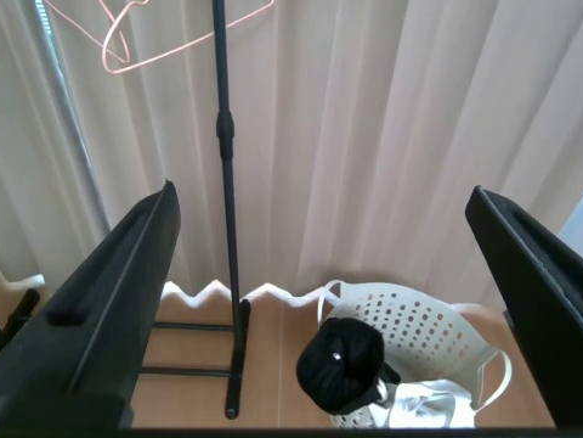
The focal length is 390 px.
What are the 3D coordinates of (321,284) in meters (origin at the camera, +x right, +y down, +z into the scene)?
(0.112, 0.241, 1.463)

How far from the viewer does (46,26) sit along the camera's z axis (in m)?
0.843

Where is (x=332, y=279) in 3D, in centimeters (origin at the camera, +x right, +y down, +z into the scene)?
(14.8, 21.6, 142.1)

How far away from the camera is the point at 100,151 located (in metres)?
1.022

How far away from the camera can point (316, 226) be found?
1.231m

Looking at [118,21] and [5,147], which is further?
[5,147]

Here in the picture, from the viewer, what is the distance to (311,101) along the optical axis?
0.955 meters

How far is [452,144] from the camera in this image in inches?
40.44

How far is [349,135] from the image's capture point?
1.039m

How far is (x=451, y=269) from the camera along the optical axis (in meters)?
1.366

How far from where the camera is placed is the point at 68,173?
108.1 cm

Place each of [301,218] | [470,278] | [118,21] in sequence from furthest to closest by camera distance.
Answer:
1. [470,278]
2. [301,218]
3. [118,21]

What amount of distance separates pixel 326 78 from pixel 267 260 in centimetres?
70.0

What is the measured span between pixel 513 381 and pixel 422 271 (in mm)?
457

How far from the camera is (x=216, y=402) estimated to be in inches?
46.25

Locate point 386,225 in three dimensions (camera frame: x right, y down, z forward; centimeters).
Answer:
(29.9, 2.1, 123.0)

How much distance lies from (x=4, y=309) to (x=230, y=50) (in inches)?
47.41

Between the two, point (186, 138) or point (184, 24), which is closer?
point (184, 24)

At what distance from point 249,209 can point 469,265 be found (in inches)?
30.41

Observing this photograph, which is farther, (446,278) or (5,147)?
(446,278)

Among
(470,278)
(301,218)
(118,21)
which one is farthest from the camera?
(470,278)

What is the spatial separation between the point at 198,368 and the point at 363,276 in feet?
2.053

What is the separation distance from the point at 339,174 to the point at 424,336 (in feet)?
1.795
